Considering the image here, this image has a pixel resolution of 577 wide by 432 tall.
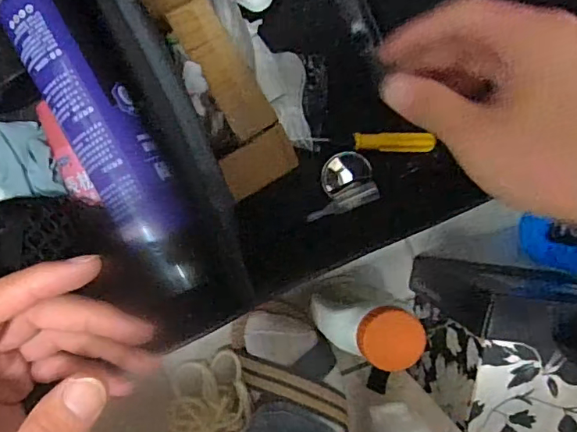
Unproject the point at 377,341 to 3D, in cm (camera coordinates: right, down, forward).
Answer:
(6.7, 10.0, 40.2)

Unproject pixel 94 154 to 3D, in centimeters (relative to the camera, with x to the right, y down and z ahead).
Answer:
(-15.8, -5.0, 38.7)

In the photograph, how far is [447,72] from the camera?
0.308 metres

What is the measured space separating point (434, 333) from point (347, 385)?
109 mm

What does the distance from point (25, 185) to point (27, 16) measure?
0.158m

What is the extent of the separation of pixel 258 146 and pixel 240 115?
31 mm

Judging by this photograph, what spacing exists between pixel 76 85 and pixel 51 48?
0.033 metres

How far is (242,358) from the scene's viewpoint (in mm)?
514

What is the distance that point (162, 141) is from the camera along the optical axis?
0.402 meters

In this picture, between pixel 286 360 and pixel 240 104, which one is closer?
pixel 240 104

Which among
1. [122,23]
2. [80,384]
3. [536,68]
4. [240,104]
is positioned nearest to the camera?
[80,384]

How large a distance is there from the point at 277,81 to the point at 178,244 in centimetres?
19.8

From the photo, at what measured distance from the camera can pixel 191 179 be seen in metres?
0.420

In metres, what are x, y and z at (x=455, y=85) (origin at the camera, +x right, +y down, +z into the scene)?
(0.090, -0.072, 0.308)

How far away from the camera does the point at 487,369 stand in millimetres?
442

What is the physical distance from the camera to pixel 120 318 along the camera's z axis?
208 mm

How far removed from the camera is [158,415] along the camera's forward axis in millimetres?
525

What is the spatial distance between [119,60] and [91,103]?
0.040m

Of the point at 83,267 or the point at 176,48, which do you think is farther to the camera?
the point at 176,48

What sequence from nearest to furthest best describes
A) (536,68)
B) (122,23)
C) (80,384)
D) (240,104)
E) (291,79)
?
(80,384) < (536,68) < (122,23) < (240,104) < (291,79)

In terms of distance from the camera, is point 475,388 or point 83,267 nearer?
point 83,267

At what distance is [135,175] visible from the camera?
1.277ft

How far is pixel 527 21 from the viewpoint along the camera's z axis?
25.0 cm
